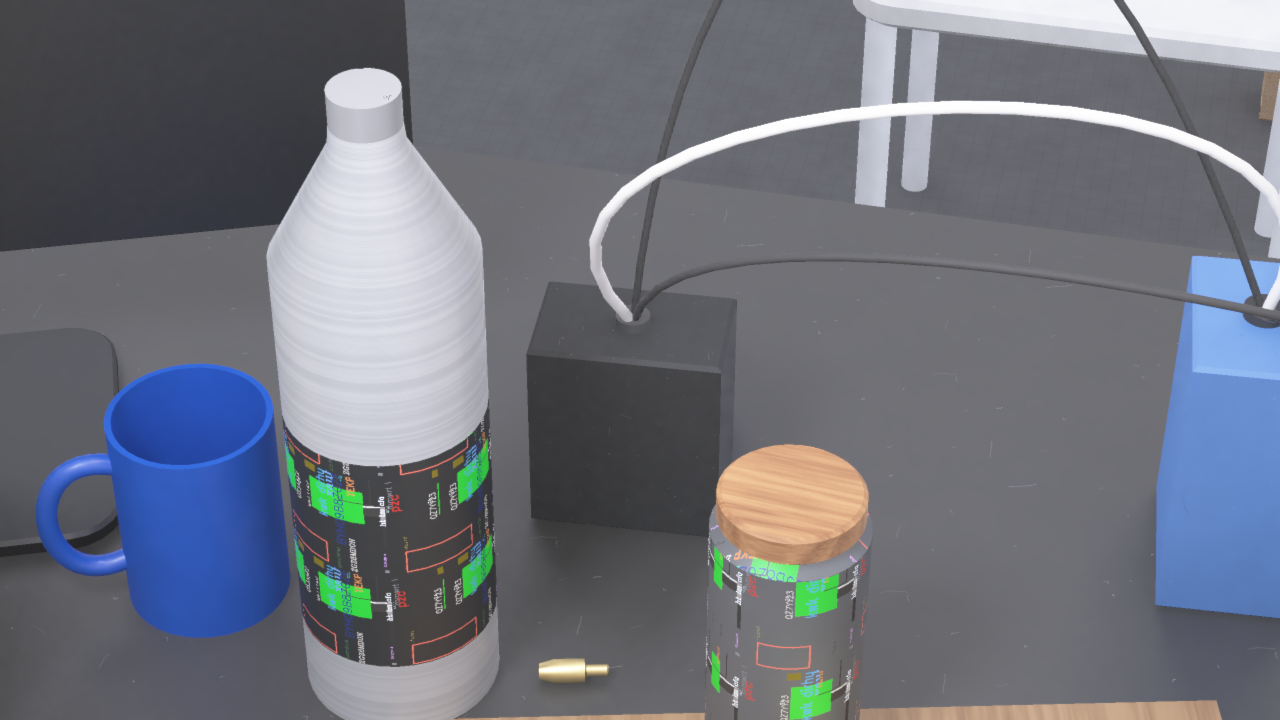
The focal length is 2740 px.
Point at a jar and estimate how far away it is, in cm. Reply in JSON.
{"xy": [787, 587], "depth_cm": 111.7}
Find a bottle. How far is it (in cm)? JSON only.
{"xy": [386, 420], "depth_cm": 111.6}
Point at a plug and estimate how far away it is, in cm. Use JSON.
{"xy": [570, 670], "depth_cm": 124.4}
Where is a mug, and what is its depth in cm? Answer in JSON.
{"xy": [187, 516], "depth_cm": 122.8}
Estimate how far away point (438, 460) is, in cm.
113.8
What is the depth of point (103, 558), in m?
1.27
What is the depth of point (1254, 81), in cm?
315.2
